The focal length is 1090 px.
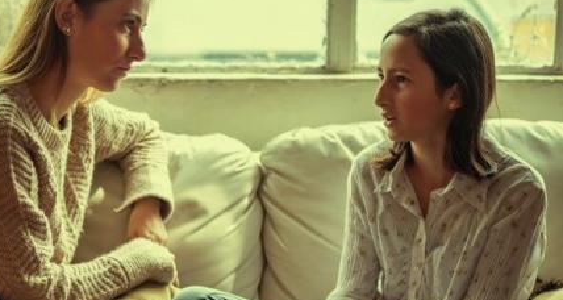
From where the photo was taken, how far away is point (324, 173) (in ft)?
7.95

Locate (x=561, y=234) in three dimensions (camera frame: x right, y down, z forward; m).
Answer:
(0.60, 0.18, 2.37)

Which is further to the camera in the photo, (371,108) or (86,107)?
(371,108)

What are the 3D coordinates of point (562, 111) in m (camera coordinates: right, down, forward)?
(0.70, -0.10, 2.76)

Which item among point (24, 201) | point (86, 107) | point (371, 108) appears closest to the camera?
point (24, 201)

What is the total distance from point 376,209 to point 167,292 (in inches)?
17.8

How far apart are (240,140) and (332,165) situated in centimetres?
39

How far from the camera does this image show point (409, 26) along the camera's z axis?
2.03 meters

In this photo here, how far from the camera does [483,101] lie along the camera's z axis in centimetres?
205

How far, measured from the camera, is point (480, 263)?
196 cm

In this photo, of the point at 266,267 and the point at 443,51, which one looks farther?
the point at 266,267

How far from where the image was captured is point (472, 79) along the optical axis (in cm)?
203

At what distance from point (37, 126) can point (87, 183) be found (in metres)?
0.25

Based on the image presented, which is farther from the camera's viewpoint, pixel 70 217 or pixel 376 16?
pixel 376 16

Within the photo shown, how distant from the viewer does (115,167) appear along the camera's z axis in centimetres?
239

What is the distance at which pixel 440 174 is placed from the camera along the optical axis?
2.09 meters

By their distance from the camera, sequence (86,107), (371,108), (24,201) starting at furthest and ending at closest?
(371,108)
(86,107)
(24,201)

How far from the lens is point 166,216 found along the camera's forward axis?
7.68ft

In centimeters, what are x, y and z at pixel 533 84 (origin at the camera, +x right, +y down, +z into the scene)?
(63, -16, 275)

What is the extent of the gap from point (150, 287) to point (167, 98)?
0.70 meters

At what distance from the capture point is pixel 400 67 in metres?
2.02

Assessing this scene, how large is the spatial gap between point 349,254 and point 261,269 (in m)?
0.37

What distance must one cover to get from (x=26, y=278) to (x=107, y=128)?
0.50 metres
